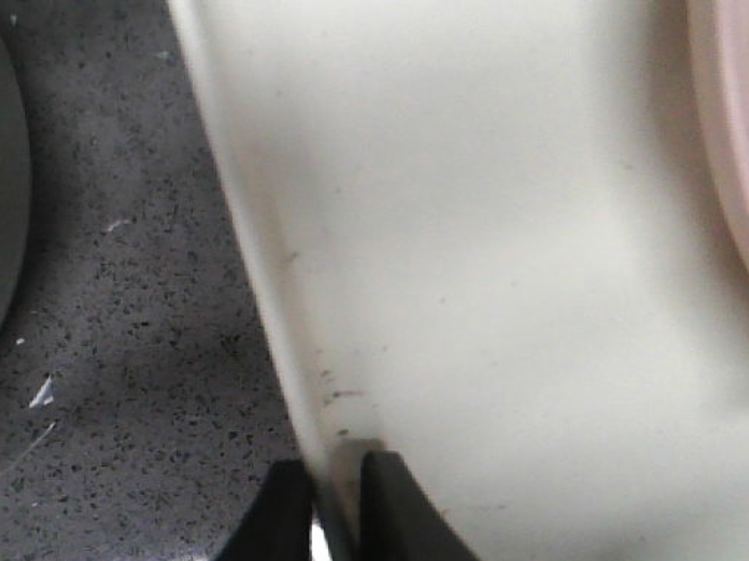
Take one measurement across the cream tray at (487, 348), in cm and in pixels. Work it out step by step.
Actual span: about 8.3 cm
Edges: (289, 407), (743, 273)
Apparent span = sqrt((743 - 289)^2 + (407 - 273)^2) = 473 px
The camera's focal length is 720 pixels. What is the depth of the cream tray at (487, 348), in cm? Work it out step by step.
Depth = focal length * actual span / apparent span = 720 * 8.3 / 473 = 12.6 cm
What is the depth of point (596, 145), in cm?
12.1
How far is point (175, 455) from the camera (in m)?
0.262
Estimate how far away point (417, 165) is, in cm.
11.8
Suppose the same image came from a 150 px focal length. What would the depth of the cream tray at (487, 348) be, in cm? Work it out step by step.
Depth = focal length * actual span / apparent span = 150 * 8.3 / 473 = 2.6 cm
